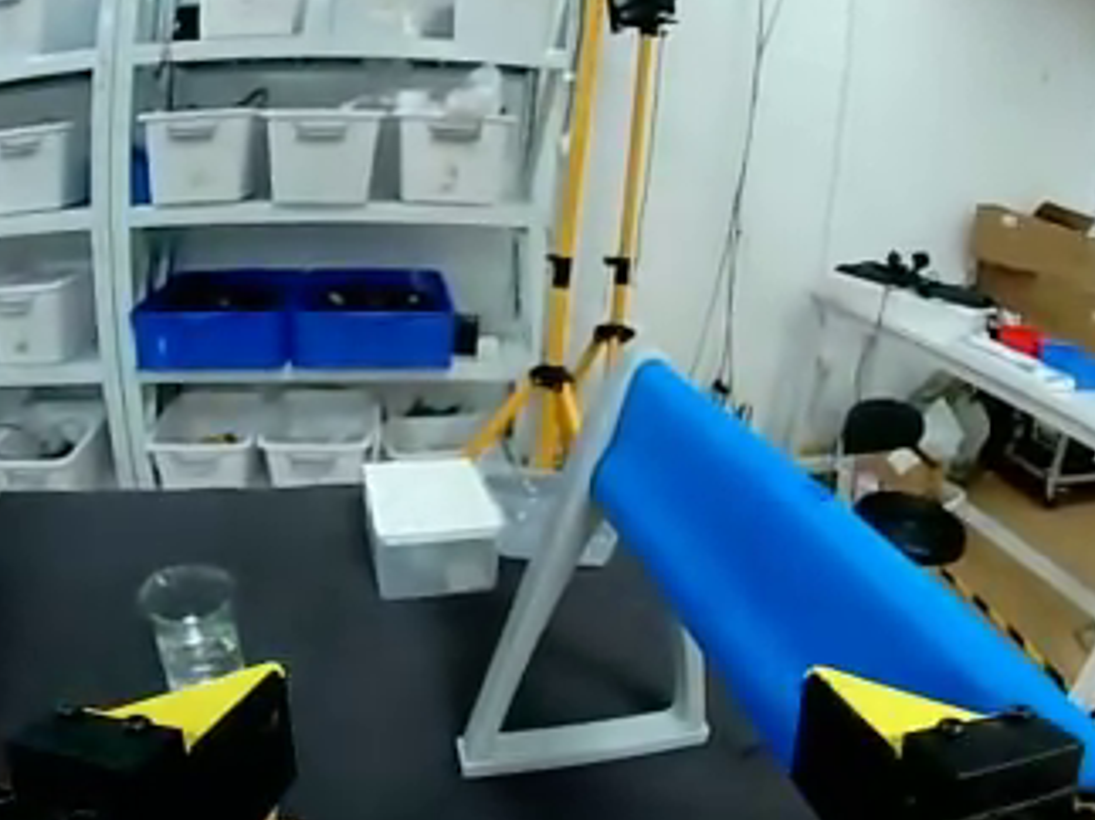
200 mm wide hole, the white box at (439, 523) pass or not
True or false? Answer: true
